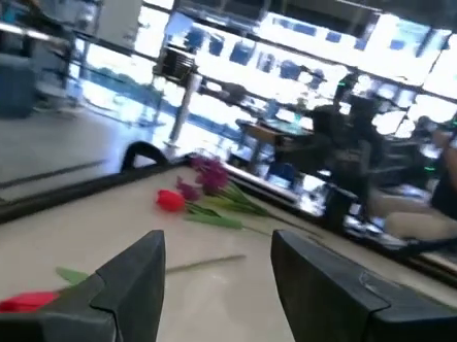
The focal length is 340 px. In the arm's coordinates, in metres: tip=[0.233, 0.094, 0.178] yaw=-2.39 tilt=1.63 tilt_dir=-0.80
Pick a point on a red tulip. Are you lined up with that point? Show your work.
Red tulip: at (169, 199)
Where the gripper would land if lowered vertically: below the picture
Offset right in the picture ~ -0.002 m
Offset up in the picture ~ 0.426 m
Picture right, in the arm's axes = (cos(yaw), sin(yaw)) = (cos(-2.39), sin(-2.39)) = (-0.731, -0.683)
Picture up, in the arm's axes = (-sin(yaw), cos(yaw)) = (0.683, -0.731)
Move = offset right * picture right + offset up * picture up = -0.002 * (-0.731, -0.683) + 0.426 * (0.683, -0.731) = (0.292, -0.310) m
New position = tip + move = (0.233, 0.094) + (0.292, -0.310) = (0.525, -0.216) m
Distance to move = sqrt(0.292**2 + (-0.310)**2) = 0.426 m
Lined up (within 0.02 m)? 0.426 >= 0.02, so no
